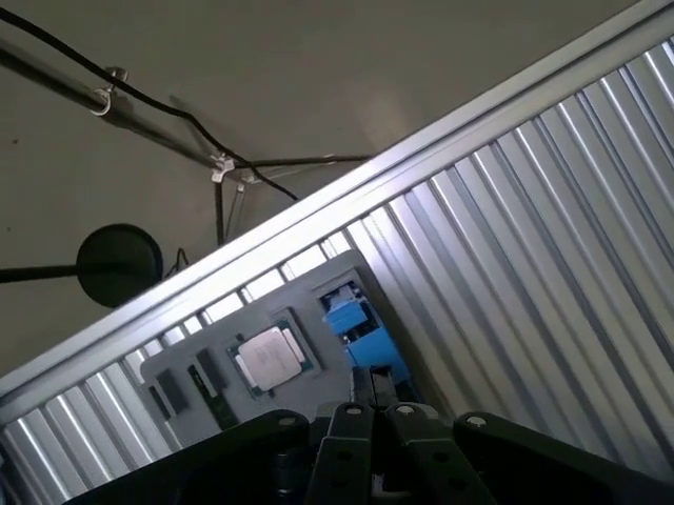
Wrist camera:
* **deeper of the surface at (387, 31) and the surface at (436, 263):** the surface at (387, 31)
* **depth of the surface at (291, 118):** 116.1 centimetres
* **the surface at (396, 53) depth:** 115.0 centimetres
